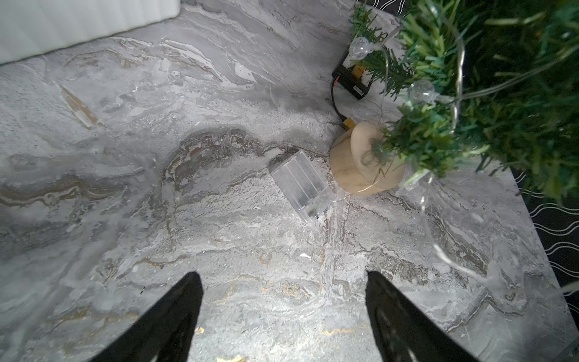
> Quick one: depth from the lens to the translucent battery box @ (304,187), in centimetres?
25 cm
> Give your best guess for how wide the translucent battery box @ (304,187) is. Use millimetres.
52 mm
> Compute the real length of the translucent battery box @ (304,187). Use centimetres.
8 cm
